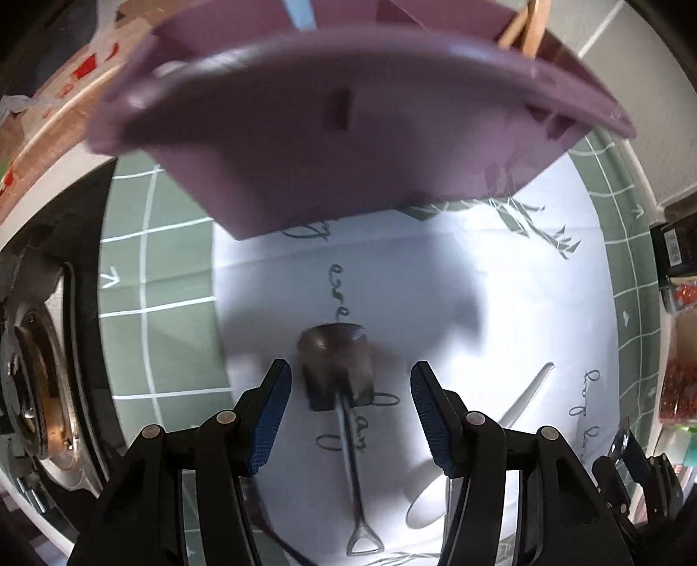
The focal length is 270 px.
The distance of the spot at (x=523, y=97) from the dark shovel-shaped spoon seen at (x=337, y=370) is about 138 mm.
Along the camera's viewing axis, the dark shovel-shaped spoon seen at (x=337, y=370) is 128 mm out.
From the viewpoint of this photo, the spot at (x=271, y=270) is 132 mm away.
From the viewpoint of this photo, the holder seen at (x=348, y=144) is 76 mm away.
